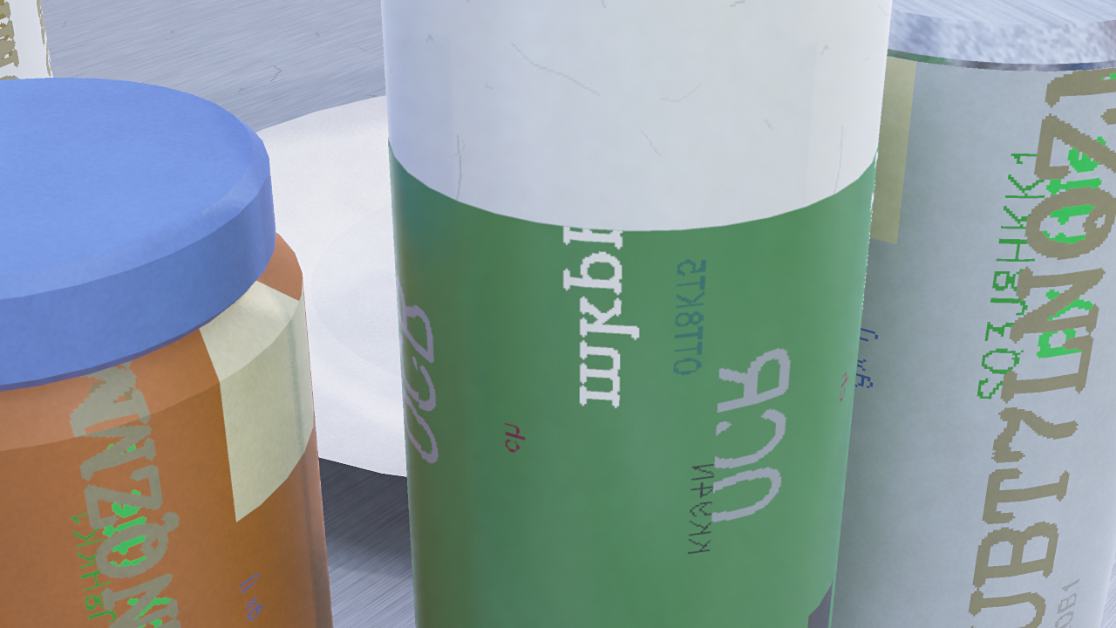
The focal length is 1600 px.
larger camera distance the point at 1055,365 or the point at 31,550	the point at 1055,365
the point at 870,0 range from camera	17.5 centimeters
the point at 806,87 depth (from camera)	17.0 centimeters
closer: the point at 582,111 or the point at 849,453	the point at 582,111
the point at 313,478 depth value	23.3 centimeters
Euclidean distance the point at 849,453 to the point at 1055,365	3.3 centimeters
